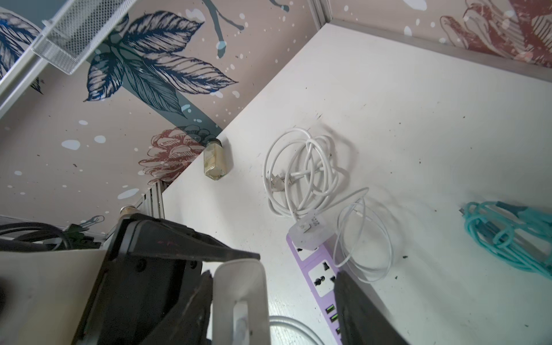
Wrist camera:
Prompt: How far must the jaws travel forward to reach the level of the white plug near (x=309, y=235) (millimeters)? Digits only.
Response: 128

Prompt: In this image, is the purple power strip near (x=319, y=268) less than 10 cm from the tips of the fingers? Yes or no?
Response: No.

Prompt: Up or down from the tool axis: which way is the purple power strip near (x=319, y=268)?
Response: down

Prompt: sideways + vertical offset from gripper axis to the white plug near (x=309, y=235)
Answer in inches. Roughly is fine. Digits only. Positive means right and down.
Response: (2, 4)

